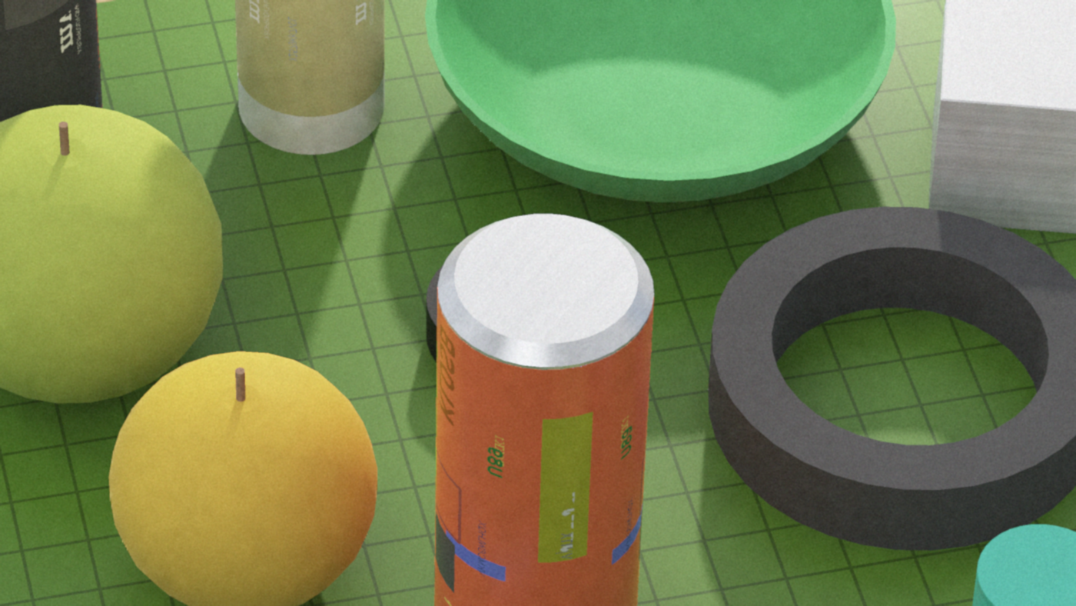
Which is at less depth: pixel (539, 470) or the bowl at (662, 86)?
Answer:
pixel (539, 470)
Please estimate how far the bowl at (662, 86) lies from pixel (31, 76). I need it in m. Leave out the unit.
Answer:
0.19
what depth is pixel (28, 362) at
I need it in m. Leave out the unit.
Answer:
1.29
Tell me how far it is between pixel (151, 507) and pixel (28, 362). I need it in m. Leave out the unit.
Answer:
0.07
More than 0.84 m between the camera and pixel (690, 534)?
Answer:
yep
